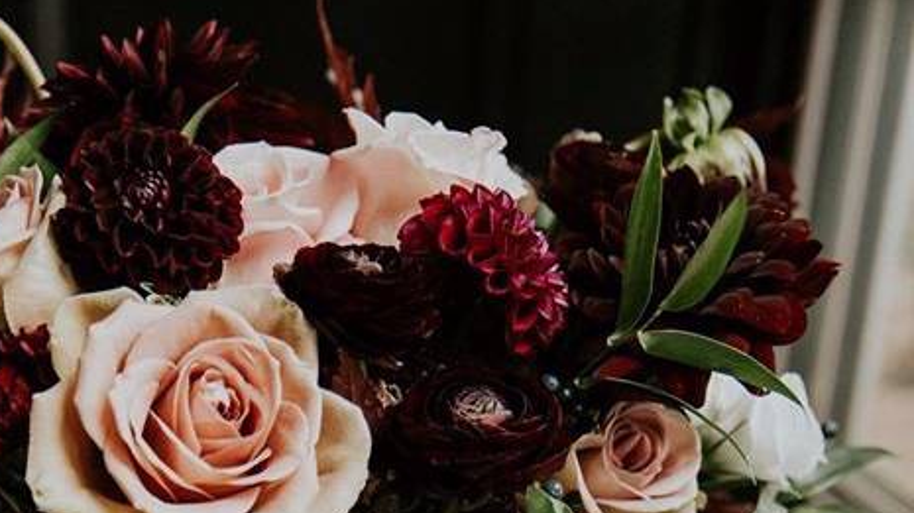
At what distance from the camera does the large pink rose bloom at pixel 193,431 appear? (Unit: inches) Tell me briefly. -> 22.3 in or so.
